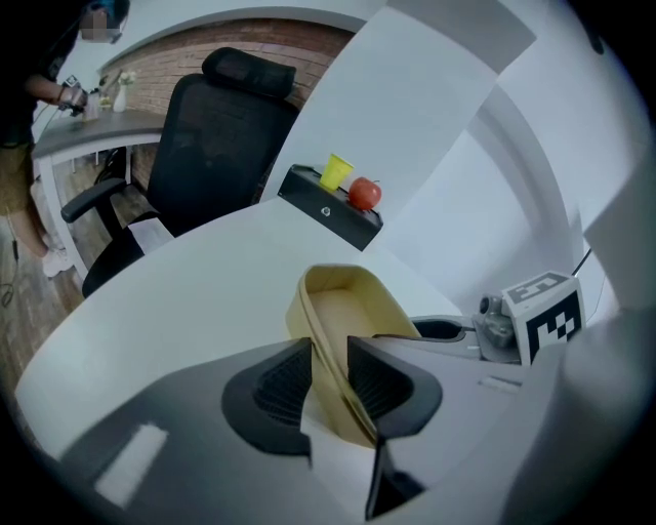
The camera sees point x=208, y=241 at a depth of 155 mm.
As far as I can tell, point x=453, y=154 is 430 mm from the camera.
The distance between the lens and point x=261, y=338 is 123 mm.
